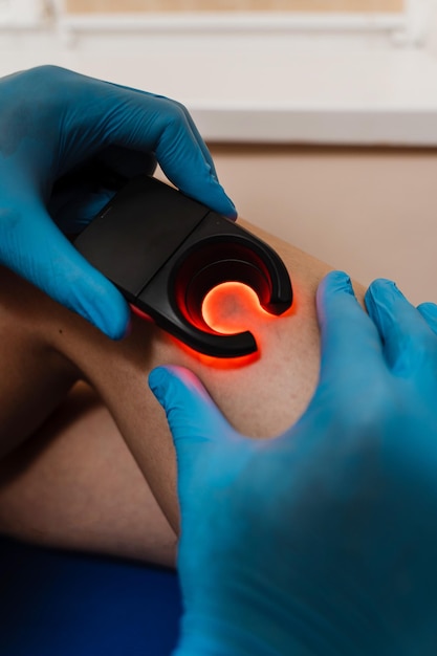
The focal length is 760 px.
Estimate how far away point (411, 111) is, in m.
0.43
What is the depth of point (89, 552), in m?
0.41
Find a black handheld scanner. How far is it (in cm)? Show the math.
Position in the image: (181, 262)
Edges: (100, 214), (282, 312)
Apparent size = √((282 − 100)² + (312 − 214)²) = 207 px
True size ≈ 9.0 cm
Depth = focal length × true size / apparent size = 760 × 9.0 / 207 = 33.0 cm
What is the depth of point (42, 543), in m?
0.41
